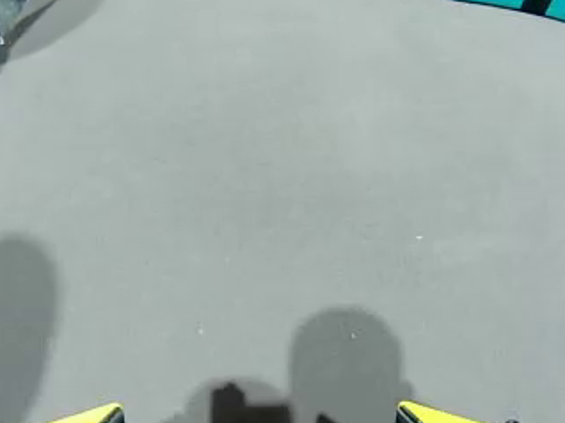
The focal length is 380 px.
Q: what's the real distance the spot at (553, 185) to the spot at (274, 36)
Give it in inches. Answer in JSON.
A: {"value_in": 12.1}
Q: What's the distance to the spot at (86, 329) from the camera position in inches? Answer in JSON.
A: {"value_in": 9.1}
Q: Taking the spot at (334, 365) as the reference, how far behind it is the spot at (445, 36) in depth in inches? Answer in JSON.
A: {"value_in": 6.0}
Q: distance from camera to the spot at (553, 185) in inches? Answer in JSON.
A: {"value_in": 11.4}
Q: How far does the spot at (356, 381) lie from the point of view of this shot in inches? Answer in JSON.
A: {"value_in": 8.6}
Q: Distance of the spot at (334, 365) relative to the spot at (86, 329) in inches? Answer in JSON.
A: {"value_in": 6.9}
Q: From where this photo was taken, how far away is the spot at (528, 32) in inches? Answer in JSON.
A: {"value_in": 15.9}
